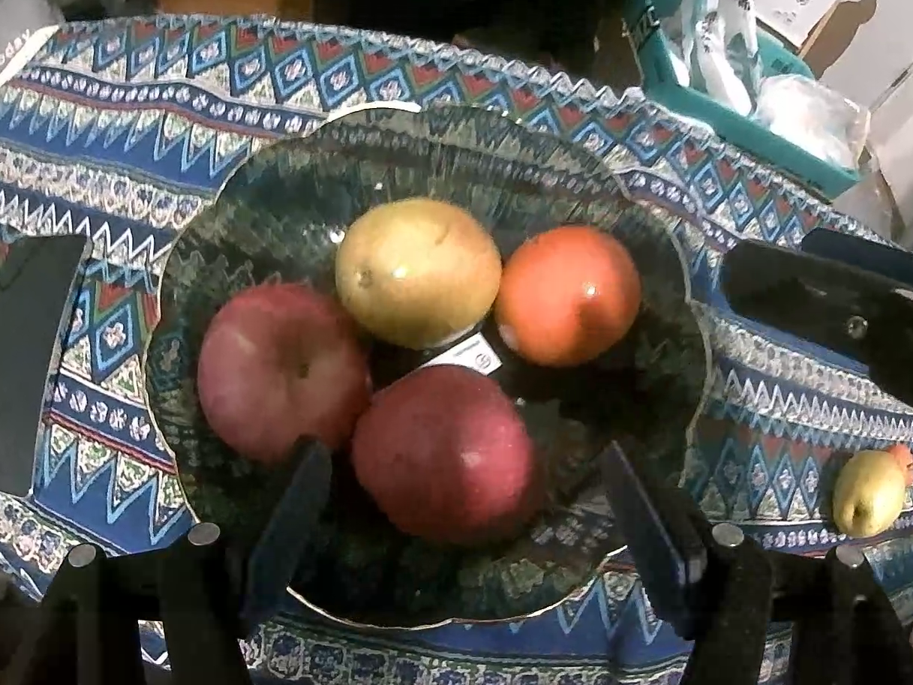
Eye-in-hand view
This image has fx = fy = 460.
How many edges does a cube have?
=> 12 edges
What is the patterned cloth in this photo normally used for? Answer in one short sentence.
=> It is normally used to cover and protect a table.
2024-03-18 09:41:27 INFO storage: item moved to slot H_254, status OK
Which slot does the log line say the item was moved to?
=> H_254
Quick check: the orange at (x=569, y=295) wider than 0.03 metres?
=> Yep
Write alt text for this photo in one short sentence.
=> Two red apples, a yellow fruit and an orange sit in a dark, wavy-edged bowl on a patterned blue tablecloth.
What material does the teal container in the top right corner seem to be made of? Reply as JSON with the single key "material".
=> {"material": "plastic"}
